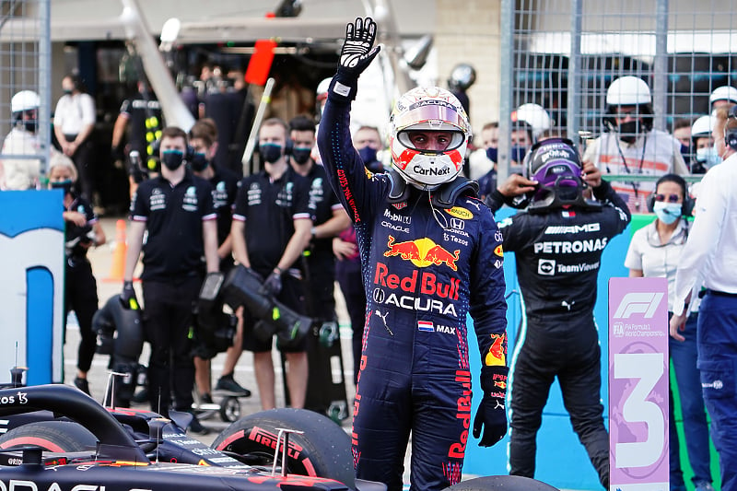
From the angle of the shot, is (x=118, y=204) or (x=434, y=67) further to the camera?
(x=118, y=204)

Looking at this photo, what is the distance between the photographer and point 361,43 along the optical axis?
816 cm

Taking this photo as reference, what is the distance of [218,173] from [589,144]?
3.83 m

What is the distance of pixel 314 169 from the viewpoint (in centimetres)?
1630

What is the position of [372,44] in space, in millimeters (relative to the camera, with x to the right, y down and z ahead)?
(15, -737, 8320)

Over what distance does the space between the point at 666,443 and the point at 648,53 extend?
213 inches

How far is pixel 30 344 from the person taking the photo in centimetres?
1485

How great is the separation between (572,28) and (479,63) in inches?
892

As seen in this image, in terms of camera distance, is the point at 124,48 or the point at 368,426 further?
the point at 124,48

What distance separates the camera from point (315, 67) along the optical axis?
4262 centimetres

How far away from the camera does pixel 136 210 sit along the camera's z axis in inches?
622

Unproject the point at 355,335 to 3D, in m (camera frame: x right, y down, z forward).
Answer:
(-0.10, 0.65, 16.41)

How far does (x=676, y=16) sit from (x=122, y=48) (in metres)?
32.1

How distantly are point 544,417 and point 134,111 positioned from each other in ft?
66.7

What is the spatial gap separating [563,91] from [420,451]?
6473 mm

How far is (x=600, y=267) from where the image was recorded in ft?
42.9

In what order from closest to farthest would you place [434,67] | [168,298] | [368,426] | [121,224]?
[368,426] < [168,298] < [121,224] < [434,67]

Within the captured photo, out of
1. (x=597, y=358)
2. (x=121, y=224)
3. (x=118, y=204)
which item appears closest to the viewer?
(x=597, y=358)

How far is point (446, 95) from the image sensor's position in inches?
348

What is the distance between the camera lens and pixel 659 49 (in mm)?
14031

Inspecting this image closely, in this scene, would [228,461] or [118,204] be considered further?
[118,204]

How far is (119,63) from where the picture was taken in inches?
1774

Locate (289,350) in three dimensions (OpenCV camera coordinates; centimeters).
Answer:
(-55, 73, 1577)
